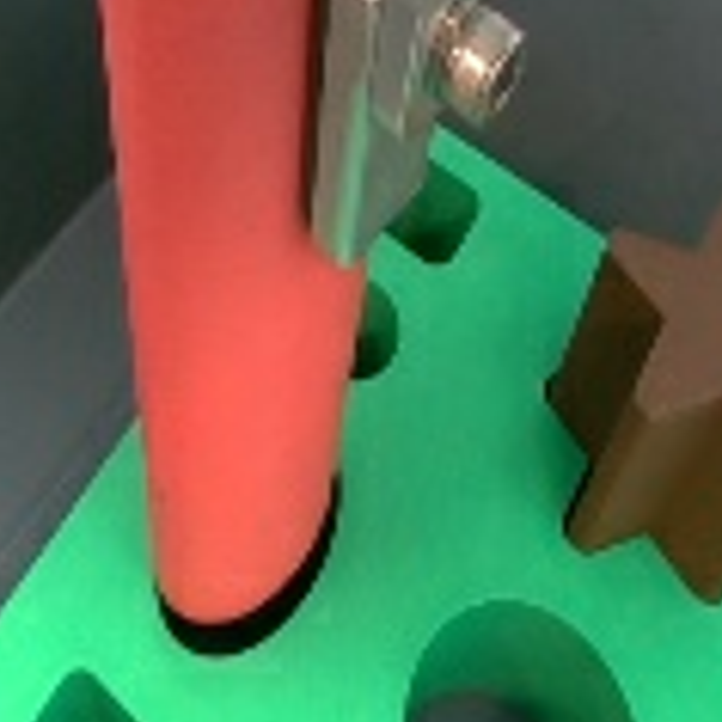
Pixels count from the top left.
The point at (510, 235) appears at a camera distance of 28.3 centimeters.
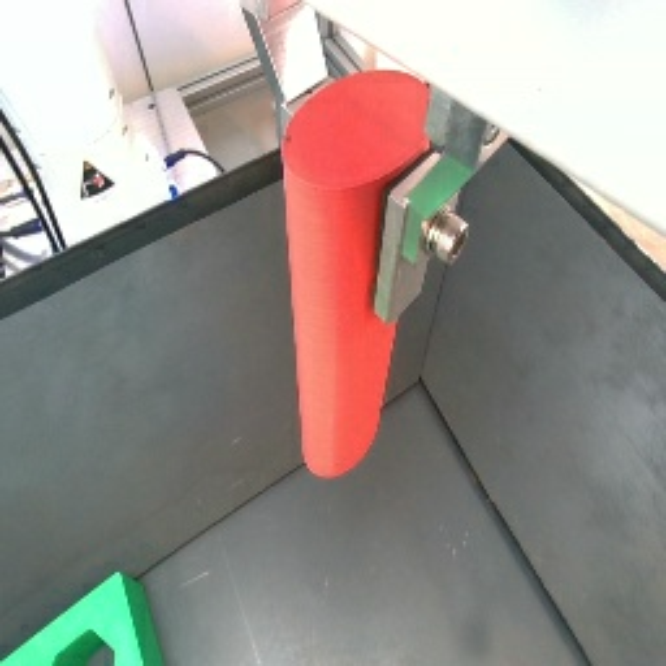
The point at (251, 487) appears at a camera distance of 40.8 centimeters.
